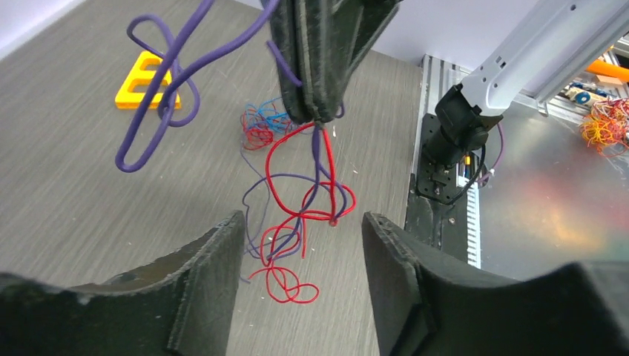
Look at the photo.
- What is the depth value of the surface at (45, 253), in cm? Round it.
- The depth is 38 cm.
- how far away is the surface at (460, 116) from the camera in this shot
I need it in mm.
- Roughly 479 mm.
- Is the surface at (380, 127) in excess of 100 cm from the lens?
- no
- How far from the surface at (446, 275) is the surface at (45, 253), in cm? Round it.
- Looks like 48 cm.
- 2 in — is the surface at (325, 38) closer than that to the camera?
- no
